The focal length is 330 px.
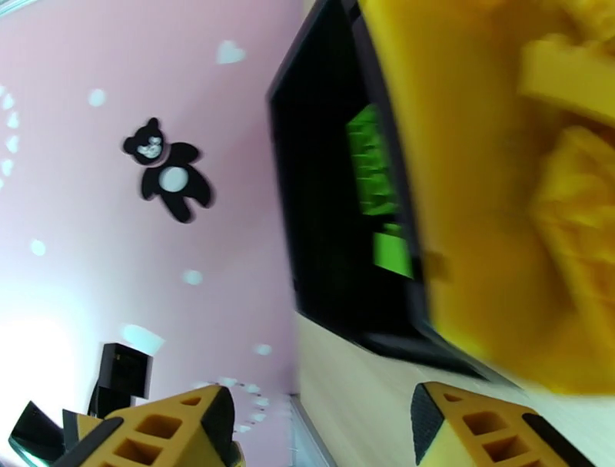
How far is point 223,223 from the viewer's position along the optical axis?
41.9cm

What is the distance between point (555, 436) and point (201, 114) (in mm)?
424

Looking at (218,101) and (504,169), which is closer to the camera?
(504,169)

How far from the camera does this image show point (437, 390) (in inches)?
3.17

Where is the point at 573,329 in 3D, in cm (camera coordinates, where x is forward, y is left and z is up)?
(7.4, -8.1, -2.8)

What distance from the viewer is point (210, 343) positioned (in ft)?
1.54

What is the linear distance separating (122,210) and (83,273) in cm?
11.3

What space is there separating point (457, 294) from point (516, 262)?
0.080 feet

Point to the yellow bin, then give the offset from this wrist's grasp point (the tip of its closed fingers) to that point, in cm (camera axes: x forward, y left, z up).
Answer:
(462, 191), offset (-1.6, -3.3, 6.1)

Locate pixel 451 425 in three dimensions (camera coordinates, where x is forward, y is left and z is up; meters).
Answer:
(0.062, -0.032, -0.044)

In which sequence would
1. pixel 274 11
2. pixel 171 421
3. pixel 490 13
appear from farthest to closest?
pixel 274 11
pixel 490 13
pixel 171 421

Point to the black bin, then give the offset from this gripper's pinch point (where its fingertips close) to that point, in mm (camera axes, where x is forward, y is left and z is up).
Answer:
(330,200), offset (105, -5, 73)

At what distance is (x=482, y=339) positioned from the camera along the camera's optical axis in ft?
0.23

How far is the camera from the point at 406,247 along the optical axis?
3.35 inches

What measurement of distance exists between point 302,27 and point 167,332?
0.45m

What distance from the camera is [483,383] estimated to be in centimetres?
15.0

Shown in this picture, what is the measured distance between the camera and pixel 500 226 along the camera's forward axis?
0.08 metres

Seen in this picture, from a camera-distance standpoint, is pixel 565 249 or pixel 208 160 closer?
pixel 565 249

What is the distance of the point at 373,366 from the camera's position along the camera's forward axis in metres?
0.27
